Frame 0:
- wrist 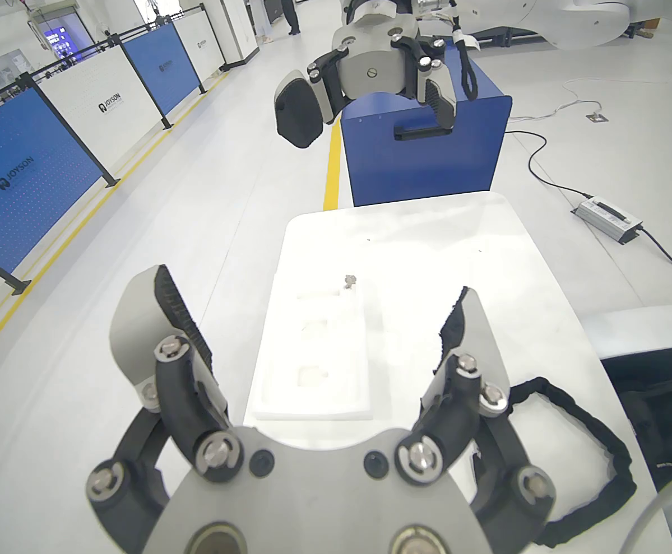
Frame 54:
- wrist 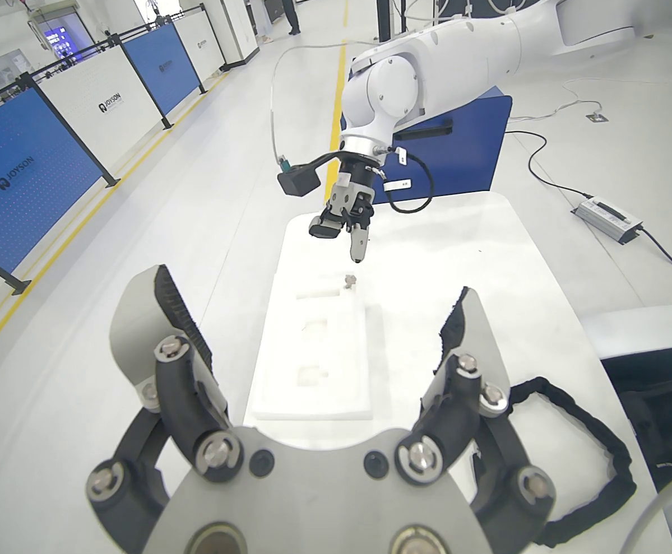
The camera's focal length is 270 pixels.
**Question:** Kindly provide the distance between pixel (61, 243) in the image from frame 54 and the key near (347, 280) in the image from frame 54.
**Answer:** They're about 303 centimeters apart.

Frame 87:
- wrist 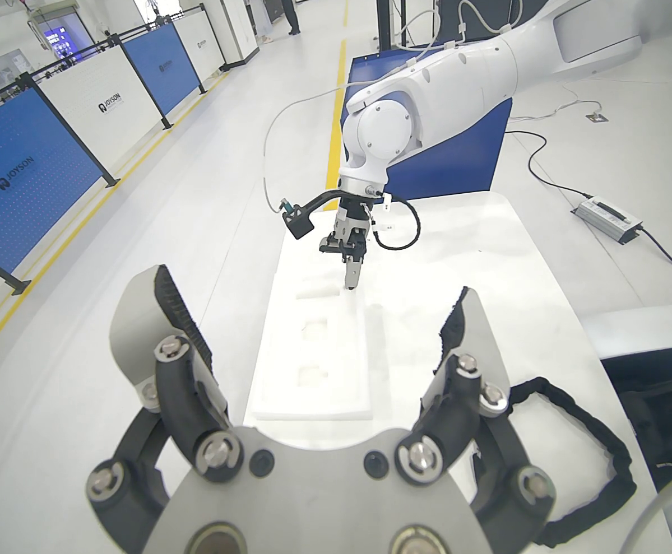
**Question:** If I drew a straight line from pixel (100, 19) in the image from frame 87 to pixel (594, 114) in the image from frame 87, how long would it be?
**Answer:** Around 655 centimeters, point to point.

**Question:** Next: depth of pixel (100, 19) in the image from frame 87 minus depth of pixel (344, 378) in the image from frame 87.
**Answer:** Close to 308 centimeters.

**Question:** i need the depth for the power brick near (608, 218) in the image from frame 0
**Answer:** The power brick near (608, 218) in the image from frame 0 sits about 127 centimeters away.

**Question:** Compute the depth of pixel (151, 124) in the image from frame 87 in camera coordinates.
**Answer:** It's about 338 centimeters away.

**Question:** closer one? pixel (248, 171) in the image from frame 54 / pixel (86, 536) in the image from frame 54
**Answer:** Pixel (86, 536) in the image from frame 54 is closer.

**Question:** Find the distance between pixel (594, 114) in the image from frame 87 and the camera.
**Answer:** It's roughly 196 centimeters from the lens.

